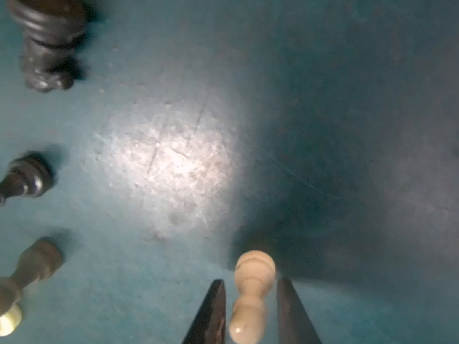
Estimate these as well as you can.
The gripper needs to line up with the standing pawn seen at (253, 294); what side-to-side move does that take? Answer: right: 0.3 cm
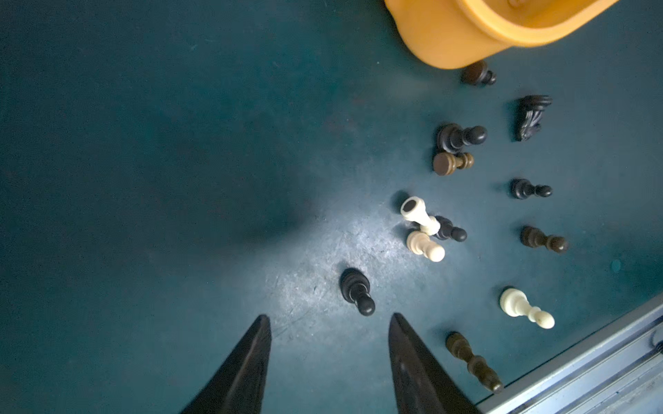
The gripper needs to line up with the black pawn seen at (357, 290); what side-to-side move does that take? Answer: right: 1.9 cm
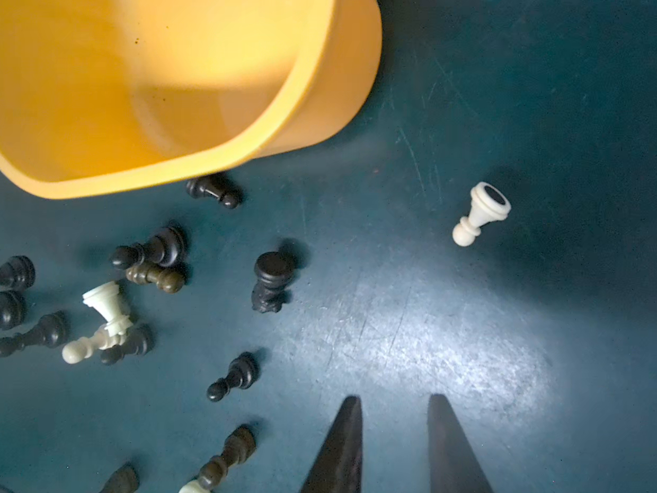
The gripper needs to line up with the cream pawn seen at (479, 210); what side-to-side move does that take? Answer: right: 3.6 cm
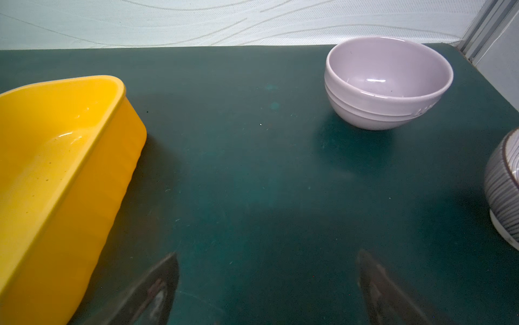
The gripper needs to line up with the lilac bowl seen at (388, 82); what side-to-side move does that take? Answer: right: 16.2 cm
